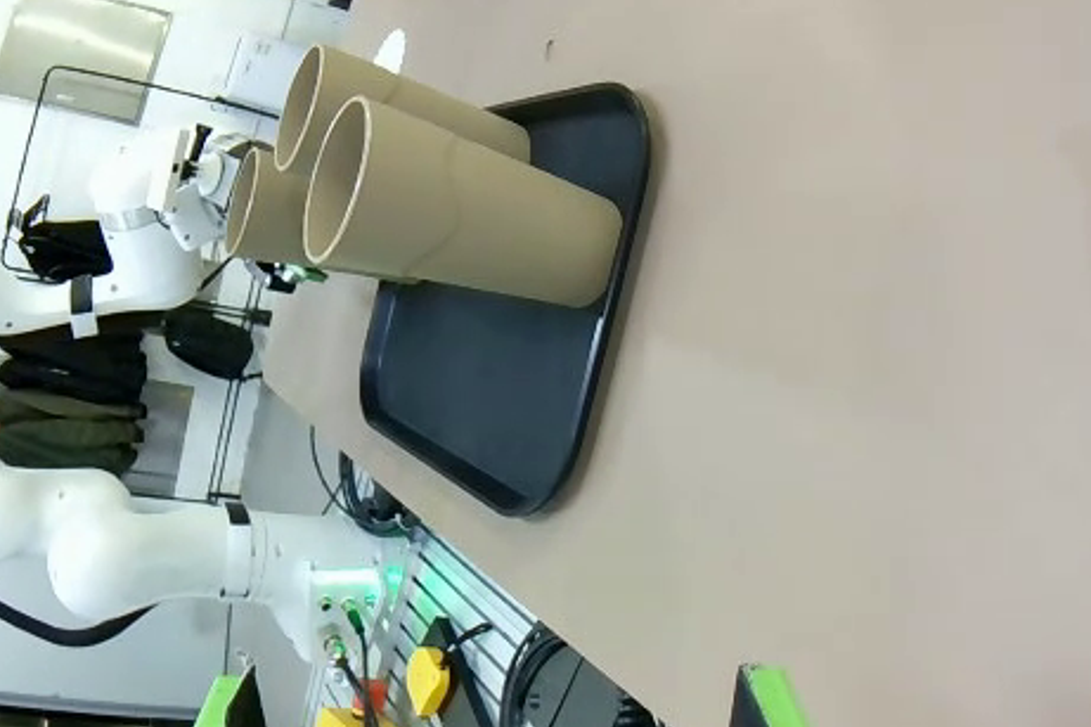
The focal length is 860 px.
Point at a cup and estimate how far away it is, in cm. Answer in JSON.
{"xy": [412, 200], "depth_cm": 38.9}
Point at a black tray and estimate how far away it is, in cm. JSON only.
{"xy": [481, 382], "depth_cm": 58.3}
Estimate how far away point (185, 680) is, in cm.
452.5
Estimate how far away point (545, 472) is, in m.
0.502
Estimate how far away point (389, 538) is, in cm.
99.0
